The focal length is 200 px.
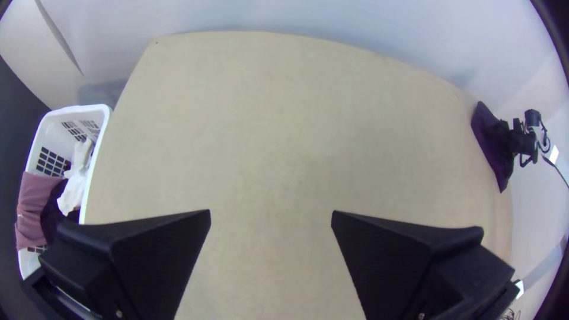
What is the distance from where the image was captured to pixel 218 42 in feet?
1.304

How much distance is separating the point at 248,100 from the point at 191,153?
0.133 metres

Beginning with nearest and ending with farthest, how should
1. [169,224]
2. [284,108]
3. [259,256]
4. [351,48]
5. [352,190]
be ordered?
[169,224]
[259,256]
[352,190]
[284,108]
[351,48]

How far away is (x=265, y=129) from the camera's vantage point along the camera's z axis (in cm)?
32.7

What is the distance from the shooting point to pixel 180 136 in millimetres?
316

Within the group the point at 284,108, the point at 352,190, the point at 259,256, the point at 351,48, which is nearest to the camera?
the point at 259,256

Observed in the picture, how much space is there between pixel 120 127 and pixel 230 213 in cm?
27.8

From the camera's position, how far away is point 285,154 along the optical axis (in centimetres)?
31.5

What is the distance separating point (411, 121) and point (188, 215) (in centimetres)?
44.9

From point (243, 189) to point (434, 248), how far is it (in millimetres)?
268

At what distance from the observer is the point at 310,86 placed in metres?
0.364

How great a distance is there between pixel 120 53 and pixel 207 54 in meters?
0.337

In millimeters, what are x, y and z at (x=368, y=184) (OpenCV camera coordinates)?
(161, 33, 306)

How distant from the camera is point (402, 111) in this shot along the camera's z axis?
0.364 m

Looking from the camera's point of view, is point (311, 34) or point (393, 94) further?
point (311, 34)

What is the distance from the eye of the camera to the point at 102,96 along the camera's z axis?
0.598m

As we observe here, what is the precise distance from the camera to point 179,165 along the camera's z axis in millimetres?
300

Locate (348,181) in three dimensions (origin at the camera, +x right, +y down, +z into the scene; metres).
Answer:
(0.124, 0.028, 0.306)

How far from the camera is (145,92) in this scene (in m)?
0.345

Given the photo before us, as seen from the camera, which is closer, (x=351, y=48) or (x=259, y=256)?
(x=259, y=256)

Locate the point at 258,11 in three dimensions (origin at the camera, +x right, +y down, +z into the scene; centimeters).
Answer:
(-2.6, -34.8, 37.2)

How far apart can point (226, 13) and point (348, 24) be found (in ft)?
0.953

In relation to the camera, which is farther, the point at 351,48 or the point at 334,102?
the point at 351,48
